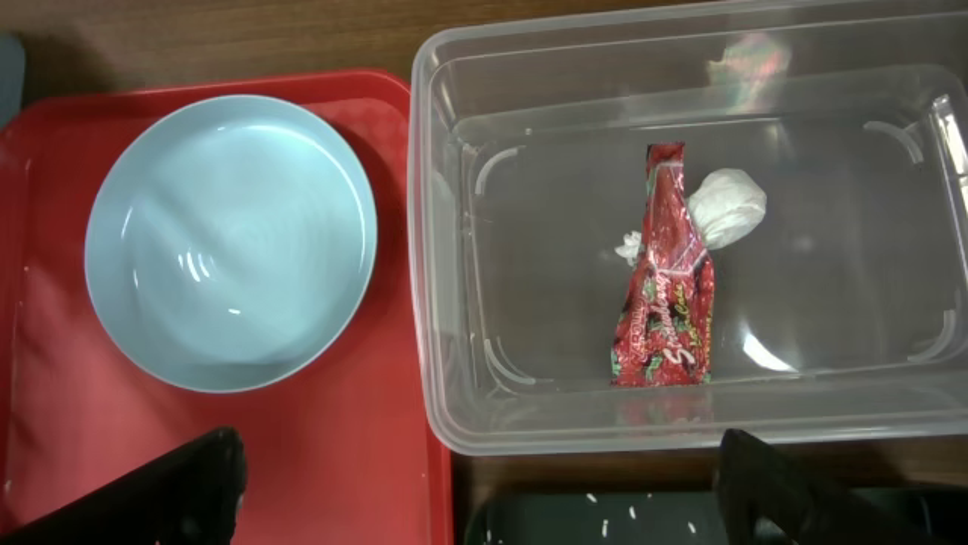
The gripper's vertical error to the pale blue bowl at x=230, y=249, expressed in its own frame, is 1.8 in down.
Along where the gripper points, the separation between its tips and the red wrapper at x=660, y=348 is 6.2 in.
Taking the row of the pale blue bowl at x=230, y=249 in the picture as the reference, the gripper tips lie below it.
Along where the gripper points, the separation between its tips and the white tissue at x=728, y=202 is 7.4 in.
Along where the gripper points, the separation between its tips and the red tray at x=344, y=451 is 5.9 in.
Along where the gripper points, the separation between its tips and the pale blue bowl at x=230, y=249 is 8.6 in.
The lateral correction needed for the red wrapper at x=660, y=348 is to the right.
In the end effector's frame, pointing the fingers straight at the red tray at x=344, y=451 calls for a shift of 3.2 in left and 5.9 in down.
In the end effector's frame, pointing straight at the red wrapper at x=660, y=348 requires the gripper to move down.
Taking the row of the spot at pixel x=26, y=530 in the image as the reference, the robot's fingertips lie above it.
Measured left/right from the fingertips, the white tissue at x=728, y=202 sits 5.3 in right.
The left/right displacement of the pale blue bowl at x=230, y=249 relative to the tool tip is 6.4 in left.
